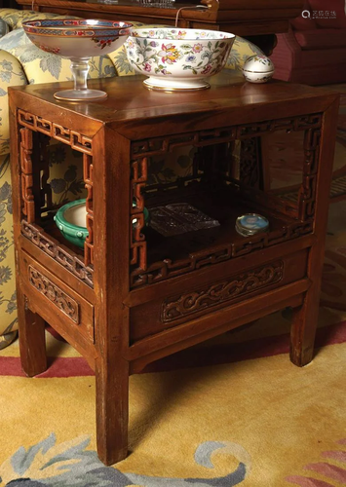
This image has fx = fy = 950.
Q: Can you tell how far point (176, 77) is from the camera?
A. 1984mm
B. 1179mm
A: A
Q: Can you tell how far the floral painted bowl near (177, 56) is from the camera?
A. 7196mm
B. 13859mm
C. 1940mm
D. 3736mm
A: C
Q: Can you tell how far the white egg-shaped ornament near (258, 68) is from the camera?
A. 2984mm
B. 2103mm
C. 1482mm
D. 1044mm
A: B
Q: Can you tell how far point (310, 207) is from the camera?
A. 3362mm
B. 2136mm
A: B
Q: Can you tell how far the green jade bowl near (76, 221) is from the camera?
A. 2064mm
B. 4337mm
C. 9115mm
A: A
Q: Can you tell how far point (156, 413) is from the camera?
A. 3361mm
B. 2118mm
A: B
